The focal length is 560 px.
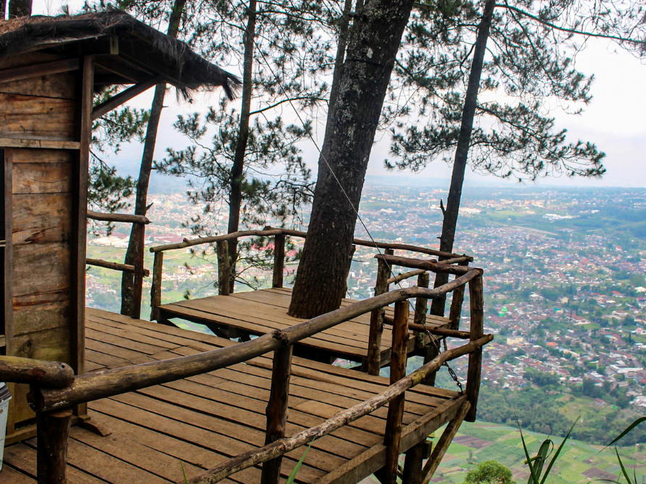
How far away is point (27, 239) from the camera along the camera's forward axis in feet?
10.1

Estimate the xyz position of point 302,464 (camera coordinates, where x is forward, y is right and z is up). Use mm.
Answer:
(2868, -99, -1134)

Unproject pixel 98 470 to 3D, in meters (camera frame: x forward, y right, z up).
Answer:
(2.79, -1.08, -1.11)

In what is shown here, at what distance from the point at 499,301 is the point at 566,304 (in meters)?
3.71

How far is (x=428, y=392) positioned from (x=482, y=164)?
20.0 feet

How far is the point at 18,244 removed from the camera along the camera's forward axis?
3054mm

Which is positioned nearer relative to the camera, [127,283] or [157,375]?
[157,375]

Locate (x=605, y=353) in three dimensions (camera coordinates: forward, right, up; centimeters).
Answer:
(2832, 1477, -580)

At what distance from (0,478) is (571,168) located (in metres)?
8.44

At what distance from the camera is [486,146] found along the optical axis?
9.14 m

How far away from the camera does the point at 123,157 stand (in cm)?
965

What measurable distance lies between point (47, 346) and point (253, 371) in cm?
161

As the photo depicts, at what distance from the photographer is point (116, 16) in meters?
2.95

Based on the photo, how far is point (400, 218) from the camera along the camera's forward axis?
3075cm

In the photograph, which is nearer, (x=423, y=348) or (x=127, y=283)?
(x=423, y=348)

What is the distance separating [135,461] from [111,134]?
7.54m

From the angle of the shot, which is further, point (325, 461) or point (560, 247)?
point (560, 247)

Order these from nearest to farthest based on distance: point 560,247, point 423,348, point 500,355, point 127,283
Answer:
point 423,348 < point 127,283 < point 500,355 < point 560,247

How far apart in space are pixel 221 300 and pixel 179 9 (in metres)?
4.73

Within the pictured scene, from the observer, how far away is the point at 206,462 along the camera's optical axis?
284 centimetres

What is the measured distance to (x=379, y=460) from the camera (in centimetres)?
310

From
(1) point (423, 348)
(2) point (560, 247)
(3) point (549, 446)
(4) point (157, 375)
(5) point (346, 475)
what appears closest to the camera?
(4) point (157, 375)

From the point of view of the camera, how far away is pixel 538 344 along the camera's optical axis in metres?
27.5
